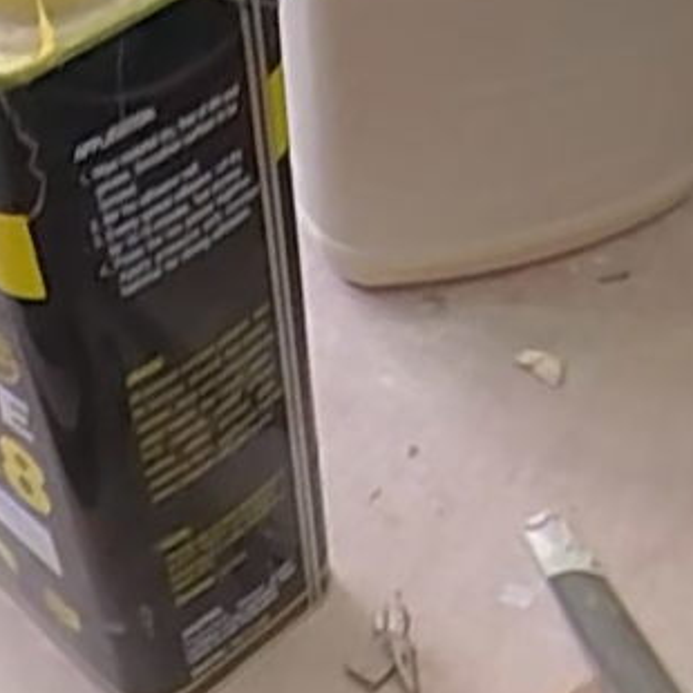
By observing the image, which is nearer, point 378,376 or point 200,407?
point 200,407

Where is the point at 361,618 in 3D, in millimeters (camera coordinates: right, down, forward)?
(5, 90, 464)

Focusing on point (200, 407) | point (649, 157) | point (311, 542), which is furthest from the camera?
point (649, 157)

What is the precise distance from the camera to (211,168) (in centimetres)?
32.2

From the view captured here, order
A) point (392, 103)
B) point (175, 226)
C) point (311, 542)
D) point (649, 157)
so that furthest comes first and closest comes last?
point (649, 157) > point (392, 103) > point (311, 542) > point (175, 226)

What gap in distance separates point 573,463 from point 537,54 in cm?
15.2

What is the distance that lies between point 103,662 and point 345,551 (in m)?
0.101

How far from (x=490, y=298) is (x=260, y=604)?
0.194 m

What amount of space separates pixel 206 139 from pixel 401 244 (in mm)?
258

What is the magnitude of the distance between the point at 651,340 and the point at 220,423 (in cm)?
24.3

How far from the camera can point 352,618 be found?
18.31 inches

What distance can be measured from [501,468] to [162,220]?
0.758 feet

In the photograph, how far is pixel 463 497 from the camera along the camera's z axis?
0.504 m

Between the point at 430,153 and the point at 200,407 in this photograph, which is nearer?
the point at 200,407

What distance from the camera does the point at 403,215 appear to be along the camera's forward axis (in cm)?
56.1

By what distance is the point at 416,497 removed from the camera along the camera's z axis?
19.94 inches

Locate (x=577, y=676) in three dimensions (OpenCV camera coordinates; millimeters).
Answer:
(73, 105, 449)

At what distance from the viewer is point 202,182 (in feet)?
1.056

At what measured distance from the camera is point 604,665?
45.0cm

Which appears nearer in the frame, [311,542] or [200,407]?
[200,407]

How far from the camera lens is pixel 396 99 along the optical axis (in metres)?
0.527

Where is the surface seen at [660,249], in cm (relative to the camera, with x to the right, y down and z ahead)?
(13.4, -4.2, 60.0)

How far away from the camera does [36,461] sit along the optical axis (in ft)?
1.213
